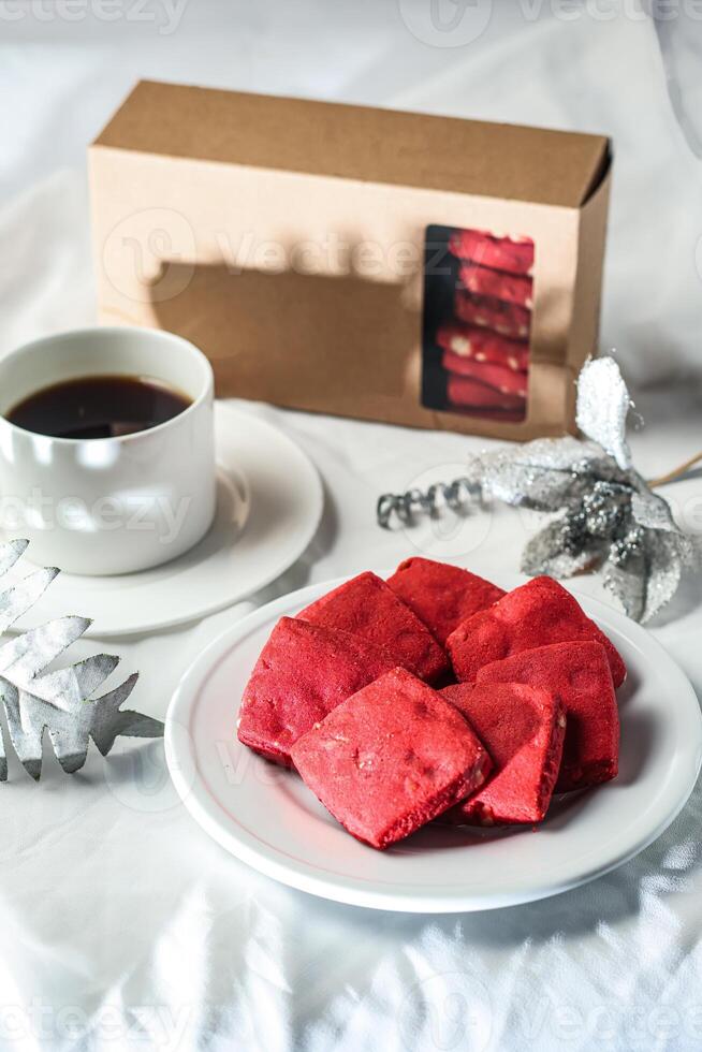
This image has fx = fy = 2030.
* **the stack of red cookies at pixel column 438, row 700-the white ceramic plate at pixel column 229, row 548 closer to camera:** The stack of red cookies.
* **length estimate for the stack of red cookies at pixel column 438, row 700:** 0.123 meters.
* **the kraft cardboard box major axis length:** 0.216 meters.
* **depth order the red cookie at pixel column 391, row 759 vs the kraft cardboard box - farther:** The kraft cardboard box.
* **Euclidean the red cookie at pixel column 391, row 759–the stack of red cookies at pixel column 438, row 700:** 0.026 meters.
* **the red cookie at pixel column 391, row 759 - width:** 0.056 meters.
* **the white ceramic plate at pixel column 229, row 548 to the kraft cardboard box at pixel column 355, row 253 straight line:** 0.138 meters.
